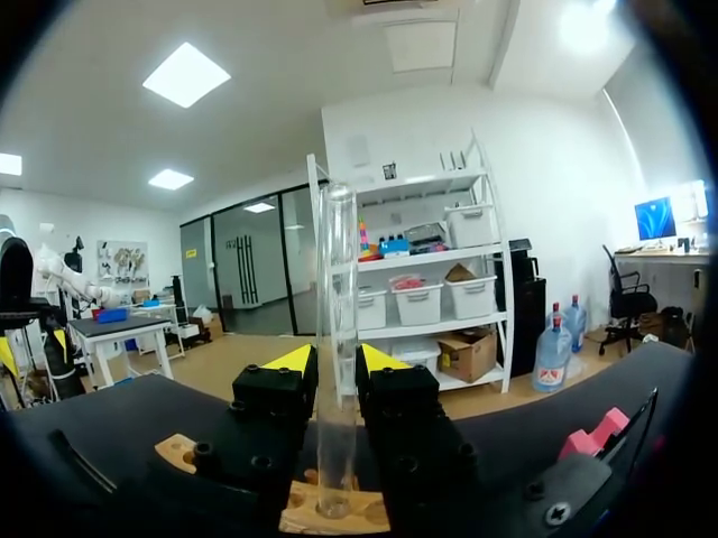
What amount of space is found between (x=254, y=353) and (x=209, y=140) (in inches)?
108.85

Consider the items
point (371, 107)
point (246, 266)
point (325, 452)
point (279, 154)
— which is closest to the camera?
point (325, 452)

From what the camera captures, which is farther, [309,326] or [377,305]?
[309,326]

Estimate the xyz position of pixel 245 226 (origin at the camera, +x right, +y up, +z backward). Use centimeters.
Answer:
(-166.2, 55.8, -374.6)

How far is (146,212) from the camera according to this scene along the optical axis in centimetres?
357.5

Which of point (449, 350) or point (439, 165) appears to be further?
point (439, 165)

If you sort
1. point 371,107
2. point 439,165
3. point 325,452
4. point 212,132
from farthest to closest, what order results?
1. point 212,132
2. point 371,107
3. point 439,165
4. point 325,452

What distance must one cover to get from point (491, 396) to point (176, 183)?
15.410ft

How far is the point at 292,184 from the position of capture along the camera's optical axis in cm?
348.3

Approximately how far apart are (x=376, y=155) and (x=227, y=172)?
2.633m

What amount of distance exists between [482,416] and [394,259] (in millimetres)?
1152

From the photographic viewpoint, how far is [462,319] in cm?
122.4

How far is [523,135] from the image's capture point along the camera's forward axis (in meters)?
1.460

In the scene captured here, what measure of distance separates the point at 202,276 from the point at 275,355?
2.554 m

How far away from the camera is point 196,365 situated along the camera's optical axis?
2.252 metres

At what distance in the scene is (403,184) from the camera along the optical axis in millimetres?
1380

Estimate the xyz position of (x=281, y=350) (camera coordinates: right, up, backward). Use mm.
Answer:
(-808, -1167, -2836)

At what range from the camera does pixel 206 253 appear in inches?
158.45

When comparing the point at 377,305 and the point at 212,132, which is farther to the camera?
the point at 212,132

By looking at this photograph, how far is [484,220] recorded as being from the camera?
1165 millimetres

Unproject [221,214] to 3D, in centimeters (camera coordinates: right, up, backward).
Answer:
(-224.7, 83.7, -391.2)

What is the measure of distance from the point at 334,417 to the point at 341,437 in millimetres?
11

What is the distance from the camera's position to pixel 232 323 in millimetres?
3839
